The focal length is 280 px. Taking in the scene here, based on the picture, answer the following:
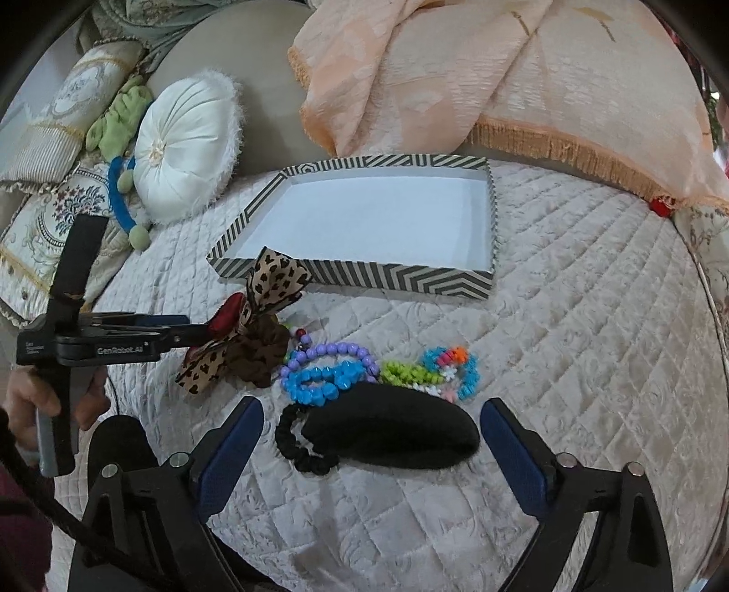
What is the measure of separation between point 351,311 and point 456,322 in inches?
3.68

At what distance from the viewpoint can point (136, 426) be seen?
0.772ft

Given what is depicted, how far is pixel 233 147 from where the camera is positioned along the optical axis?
0.431 metres

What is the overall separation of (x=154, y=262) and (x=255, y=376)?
1.447ft

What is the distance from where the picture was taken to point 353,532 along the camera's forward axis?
0.485 ft

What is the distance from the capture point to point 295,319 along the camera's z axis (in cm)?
26.6

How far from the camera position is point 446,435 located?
5.22 inches

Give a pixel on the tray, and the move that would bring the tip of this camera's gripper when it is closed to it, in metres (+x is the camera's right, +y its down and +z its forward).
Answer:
(356, 276), offset (-0.011, -0.079, 0.124)

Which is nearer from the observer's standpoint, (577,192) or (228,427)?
(228,427)

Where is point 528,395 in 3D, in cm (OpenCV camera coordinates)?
(11.8, 5.3, 17.6)

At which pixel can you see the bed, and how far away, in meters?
(592, 364), 0.172 meters

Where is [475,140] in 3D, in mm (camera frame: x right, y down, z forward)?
(173, -290, 353)

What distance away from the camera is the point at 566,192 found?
29.7cm

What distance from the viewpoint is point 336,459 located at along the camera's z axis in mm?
171

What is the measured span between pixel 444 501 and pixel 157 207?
740mm

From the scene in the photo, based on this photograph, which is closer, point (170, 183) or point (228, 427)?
point (228, 427)

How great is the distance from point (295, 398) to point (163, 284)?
0.364 meters

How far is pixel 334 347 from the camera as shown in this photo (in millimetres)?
229

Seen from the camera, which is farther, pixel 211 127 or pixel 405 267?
pixel 211 127
